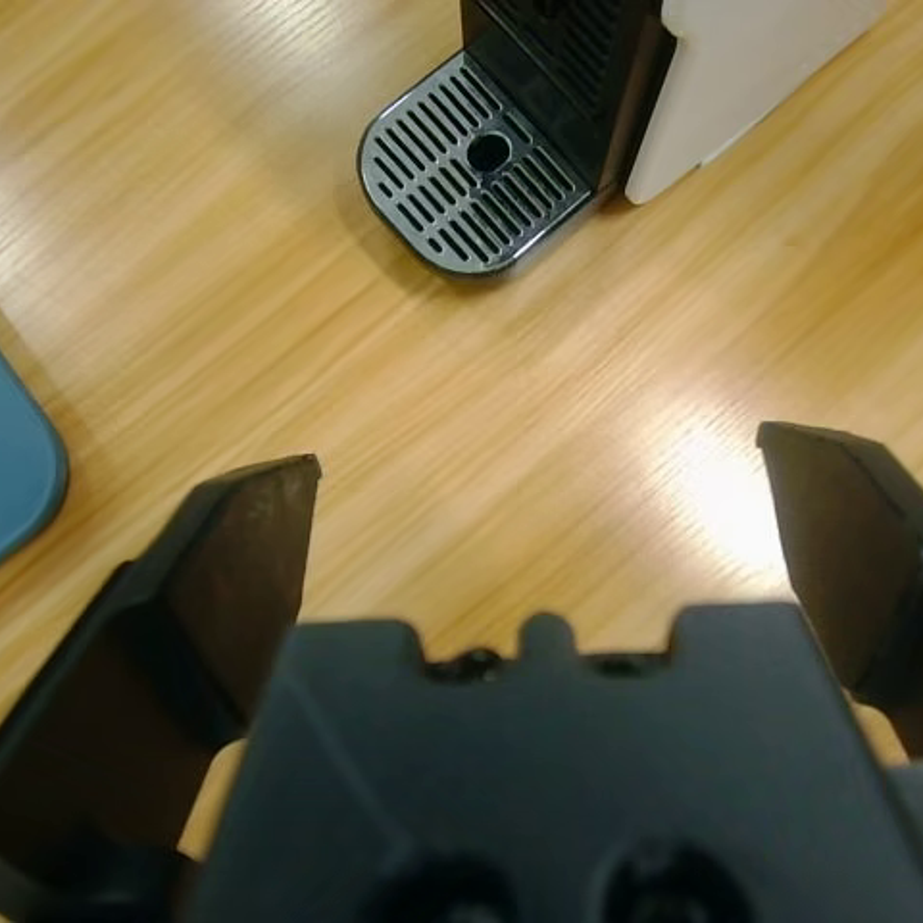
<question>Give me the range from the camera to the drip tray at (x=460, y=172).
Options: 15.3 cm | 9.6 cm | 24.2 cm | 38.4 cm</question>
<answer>24.2 cm</answer>
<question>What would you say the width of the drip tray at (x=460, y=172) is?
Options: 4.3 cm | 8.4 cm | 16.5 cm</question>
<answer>8.4 cm</answer>
